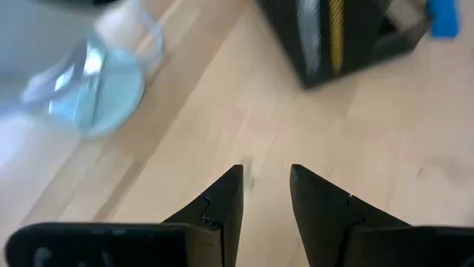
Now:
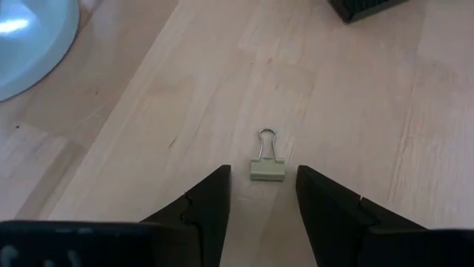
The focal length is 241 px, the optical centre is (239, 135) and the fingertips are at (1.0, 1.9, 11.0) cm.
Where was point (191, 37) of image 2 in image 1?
[209, 98]
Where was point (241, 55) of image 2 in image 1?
[237, 112]
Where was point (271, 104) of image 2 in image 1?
[250, 146]
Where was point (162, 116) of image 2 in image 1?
[188, 148]
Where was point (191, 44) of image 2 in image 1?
[209, 102]
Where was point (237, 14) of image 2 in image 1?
[238, 84]
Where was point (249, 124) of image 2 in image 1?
[236, 158]
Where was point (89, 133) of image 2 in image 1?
[146, 155]
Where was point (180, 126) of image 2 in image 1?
[197, 155]
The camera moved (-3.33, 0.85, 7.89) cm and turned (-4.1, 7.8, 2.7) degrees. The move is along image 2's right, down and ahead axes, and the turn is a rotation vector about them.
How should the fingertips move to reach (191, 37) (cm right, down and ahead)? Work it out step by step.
In image 1: (209, 98)
Lens distortion: small
Corrected for the turn = (209, 98) rotated by (4.1, -7.8, -2.7) degrees = (172, 81)
Shift in y = 81 - 37 = 44 px
Pixels from centre = 81 - 135 = -54 px
Depth = (focal length × move down - pixels from centre × move ahead) / shift = (241 × 0.85 - (-54) × 7.89) / 44 = (204.85 - (-426.06)) / 44 = 630.91 / 44 = 14.3 cm
Right of the camera = (x - centre x) × depth / focal length = (191 - 239) × 14.3 / 241 = -2.8 cm
Down from the camera = (y - centre y) × depth / focal length = (37 - 135) × 14.3 / 241 = -5.8 cm
From the fingertips = (right, down, depth) - fingertips = (-2.8, -5.8, 14.3) - (1.0, 1.9, 11.0) = (-3.8, -7.7, 3.3) cm
If I closed now, would that point be between the fingertips? no
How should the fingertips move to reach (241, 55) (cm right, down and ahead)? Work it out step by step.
In image 1: (237, 112)
Lens distortion: small
Corrected for the turn = (237, 112) rotated by (4.1, -7.8, -2.7) degrees = (202, 95)
Shift in y = 95 - 55 = 40 px
Pixels from centre = 95 - 135 = -40 px
Depth = (focal length × move down - pixels from centre × move ahead) / shift = (241 × 0.85 - (-40) × 7.89) / 40 = (204.85 - (-315.6)) / 40 = 520.45 / 40 = 13.0 cm
Right of the camera = (x - centre x) × depth / focal length = (241 - 239) × 13.0 / 241 = 0.1 cm
Down from the camera = (y - centre y) × depth / focal length = (55 - 135) × 13.0 / 241 = -4.3 cm
From the fingertips = (right, down, depth) - fingertips = (0.1, -4.3, 13.0) - (1.0, 1.9, 11.0) = (-0.9, -6.2, 2.0) cm
If I closed now, would that point be between the fingertips? no
